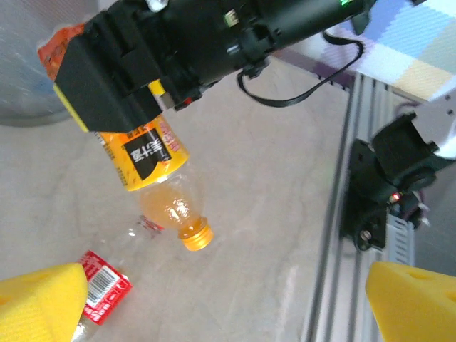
Tell me how far into the scene the orange bottle at x=169, y=205 sits, measured from the camera. Give it in centimetres.
23.3
Which way should I jog the tool to line it up with the orange bottle at x=169, y=205, left or right?
left
